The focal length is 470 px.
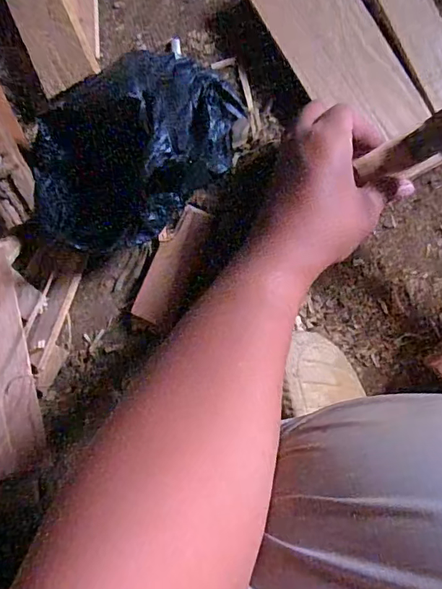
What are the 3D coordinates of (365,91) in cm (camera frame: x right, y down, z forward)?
(11.8, -16.7, 38.3)

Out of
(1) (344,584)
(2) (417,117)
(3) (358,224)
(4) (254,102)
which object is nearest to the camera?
(1) (344,584)

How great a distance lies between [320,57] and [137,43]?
0.167 m

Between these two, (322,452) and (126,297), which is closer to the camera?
(322,452)

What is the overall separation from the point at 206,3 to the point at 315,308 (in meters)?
0.292

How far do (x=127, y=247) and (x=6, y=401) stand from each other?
0.559ft

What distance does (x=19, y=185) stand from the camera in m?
0.390

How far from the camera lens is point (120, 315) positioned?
42.4 centimetres

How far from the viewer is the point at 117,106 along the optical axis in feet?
1.295

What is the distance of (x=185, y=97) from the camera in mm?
394

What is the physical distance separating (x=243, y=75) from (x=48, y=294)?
261 mm

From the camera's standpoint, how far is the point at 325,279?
398 millimetres

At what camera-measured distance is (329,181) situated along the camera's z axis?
12.71 inches

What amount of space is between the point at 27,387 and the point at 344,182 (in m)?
0.312

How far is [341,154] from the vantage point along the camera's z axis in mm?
324

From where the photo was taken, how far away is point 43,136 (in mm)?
386

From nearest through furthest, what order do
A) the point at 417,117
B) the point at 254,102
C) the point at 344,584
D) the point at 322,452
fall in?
the point at 344,584 → the point at 322,452 → the point at 417,117 → the point at 254,102

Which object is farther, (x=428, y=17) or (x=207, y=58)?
(x=207, y=58)

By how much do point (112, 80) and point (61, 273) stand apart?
0.562ft

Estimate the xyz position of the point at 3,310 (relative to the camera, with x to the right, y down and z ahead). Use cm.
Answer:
(-18.9, 1.4, 40.4)

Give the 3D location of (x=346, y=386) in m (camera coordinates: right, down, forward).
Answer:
(0.090, 0.066, 0.335)

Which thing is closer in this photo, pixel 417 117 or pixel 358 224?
pixel 358 224

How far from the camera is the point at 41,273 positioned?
0.408 m
